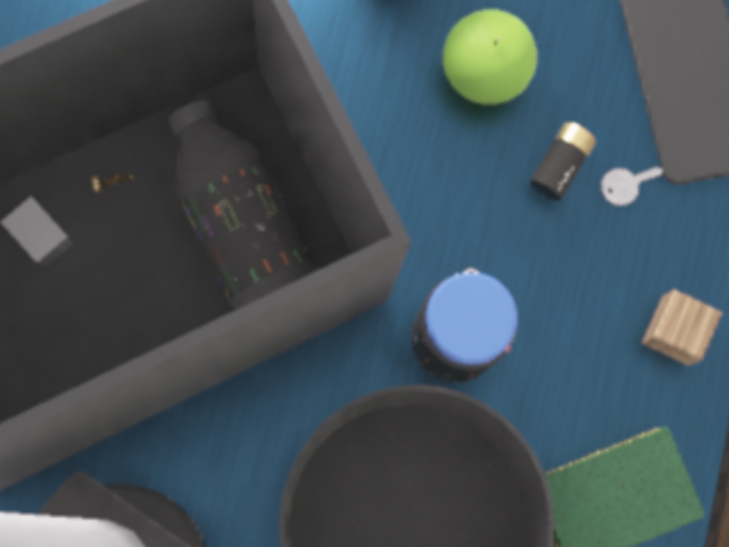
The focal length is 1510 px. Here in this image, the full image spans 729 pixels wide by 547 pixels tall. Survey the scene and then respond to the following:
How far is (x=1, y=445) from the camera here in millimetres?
833

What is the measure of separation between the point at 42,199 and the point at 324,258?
0.659 feet

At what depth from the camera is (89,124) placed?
1.024 m

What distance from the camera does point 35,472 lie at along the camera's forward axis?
3.373 ft

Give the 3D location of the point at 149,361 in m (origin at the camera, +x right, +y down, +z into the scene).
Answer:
(-0.116, 0.047, 0.824)

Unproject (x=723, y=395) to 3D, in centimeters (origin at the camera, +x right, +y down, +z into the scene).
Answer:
(25.1, 8.5, 105.8)

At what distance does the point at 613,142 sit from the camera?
3.559 feet

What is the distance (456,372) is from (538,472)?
0.085 m

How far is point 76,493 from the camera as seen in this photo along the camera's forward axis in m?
0.893

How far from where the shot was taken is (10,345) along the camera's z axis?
103.9cm

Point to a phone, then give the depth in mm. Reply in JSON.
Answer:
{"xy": [691, 76], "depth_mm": 1087}

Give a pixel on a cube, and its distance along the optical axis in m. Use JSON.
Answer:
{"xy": [682, 327], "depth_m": 1.028}

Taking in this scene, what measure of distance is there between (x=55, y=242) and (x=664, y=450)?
43.3 cm

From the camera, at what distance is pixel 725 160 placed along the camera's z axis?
107.8 centimetres

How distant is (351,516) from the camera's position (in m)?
1.029
